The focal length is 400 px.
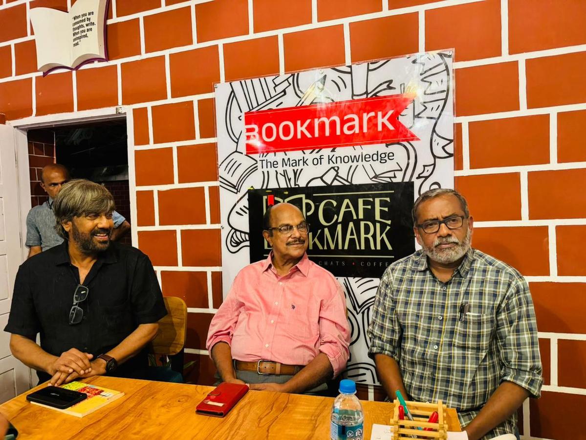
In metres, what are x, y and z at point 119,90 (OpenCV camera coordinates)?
(-1.16, -0.86, 2.67)

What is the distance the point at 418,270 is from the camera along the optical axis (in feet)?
5.54

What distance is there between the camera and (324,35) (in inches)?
86.1

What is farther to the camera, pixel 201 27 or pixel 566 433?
pixel 201 27

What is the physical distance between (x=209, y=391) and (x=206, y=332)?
46.4 inches

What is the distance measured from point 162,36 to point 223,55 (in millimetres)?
456

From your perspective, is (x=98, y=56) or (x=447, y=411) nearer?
(x=447, y=411)

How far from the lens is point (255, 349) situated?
6.24 ft

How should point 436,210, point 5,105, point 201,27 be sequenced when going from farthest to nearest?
1. point 5,105
2. point 201,27
3. point 436,210

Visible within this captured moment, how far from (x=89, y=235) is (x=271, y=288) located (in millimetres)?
903

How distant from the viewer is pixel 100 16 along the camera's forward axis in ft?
8.68

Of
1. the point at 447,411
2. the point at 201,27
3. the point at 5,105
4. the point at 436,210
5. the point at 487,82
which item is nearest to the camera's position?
the point at 447,411

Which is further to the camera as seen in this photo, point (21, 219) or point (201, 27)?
point (21, 219)

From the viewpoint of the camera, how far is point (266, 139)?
2320mm

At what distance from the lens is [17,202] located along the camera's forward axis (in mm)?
3011

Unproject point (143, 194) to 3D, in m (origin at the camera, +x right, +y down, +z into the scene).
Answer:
(-0.99, -0.17, 2.66)

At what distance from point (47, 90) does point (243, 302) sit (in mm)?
2171

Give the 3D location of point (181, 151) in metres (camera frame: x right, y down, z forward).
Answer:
(-0.70, -0.43, 2.53)

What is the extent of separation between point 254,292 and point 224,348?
306 millimetres

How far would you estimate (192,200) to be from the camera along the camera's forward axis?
252 centimetres

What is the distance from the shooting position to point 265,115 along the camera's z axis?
231 cm

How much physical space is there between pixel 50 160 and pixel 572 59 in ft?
12.1

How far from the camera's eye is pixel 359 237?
7.12 ft
